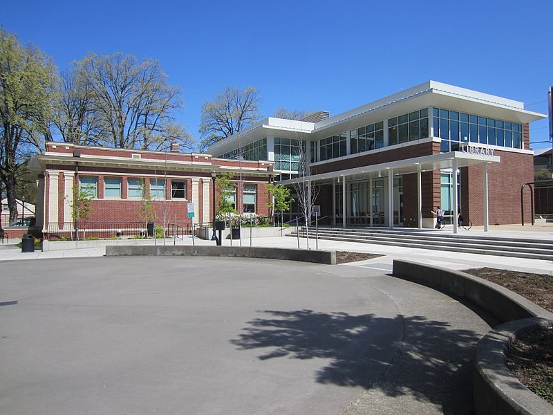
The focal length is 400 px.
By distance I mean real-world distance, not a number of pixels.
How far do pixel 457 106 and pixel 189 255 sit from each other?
21037 millimetres

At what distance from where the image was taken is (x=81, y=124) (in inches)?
1797

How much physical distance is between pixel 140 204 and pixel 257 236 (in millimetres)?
9369

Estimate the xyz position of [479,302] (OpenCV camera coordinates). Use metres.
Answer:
(4.06, 1.90, 7.93)

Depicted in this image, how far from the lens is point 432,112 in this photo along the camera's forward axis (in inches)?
1057

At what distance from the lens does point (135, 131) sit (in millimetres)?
47656

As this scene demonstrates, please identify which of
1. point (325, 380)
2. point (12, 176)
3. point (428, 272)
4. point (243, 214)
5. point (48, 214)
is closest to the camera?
point (325, 380)

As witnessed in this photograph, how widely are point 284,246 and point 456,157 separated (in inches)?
407

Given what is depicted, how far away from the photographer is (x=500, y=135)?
101ft

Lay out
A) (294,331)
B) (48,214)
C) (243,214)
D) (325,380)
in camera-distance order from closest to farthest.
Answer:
1. (325,380)
2. (294,331)
3. (48,214)
4. (243,214)

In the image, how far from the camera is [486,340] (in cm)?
427

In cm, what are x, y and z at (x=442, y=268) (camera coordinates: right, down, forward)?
(419, 155, 1002)

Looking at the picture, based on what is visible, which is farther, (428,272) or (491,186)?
(491,186)

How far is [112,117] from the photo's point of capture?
4606 centimetres

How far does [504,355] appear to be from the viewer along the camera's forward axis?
4.02 meters

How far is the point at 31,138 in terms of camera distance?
1585 inches

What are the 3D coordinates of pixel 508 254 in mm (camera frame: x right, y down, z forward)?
(9313, 1874, 15898)

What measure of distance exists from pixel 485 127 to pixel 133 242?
26545 mm

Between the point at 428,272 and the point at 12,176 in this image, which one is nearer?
the point at 428,272

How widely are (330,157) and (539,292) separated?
2980 centimetres

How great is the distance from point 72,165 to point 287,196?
16109 millimetres

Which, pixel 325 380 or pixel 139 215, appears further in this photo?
pixel 139 215

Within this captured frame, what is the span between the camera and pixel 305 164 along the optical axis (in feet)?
122
